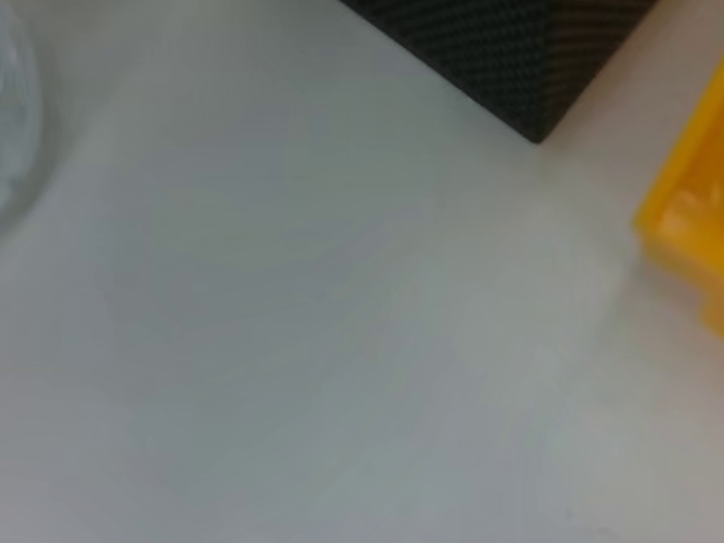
**In three-dimensional space, how far apart are the point at (110, 332) and the point at (120, 542)? Tell me briefly.**
3.9 cm or so.

**the depth at the point at (284, 443)? Tell me briefly.**
20.1 cm, roughly.

**From the camera, how far is the point at (120, 542)? Tell me briefly.**
About 20.1 cm from the camera.

**I want to know how far the point at (656, 484) is from the camera. Answer in a sentence.**
Its depth is about 19.0 cm.

